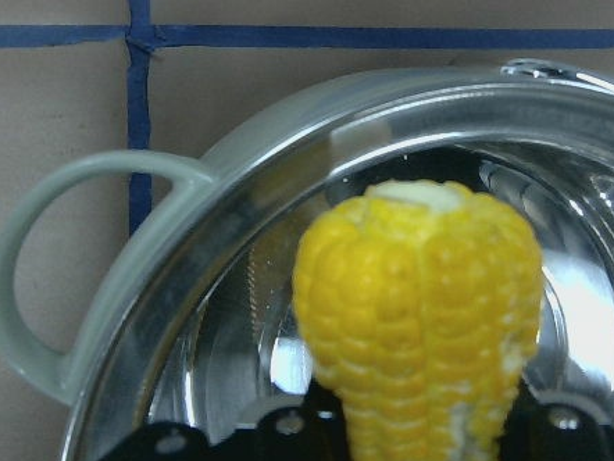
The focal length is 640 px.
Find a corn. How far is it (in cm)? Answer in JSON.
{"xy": [417, 278], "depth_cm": 11.1}
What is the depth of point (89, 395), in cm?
16.0
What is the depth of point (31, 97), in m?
0.28
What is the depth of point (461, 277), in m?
0.11
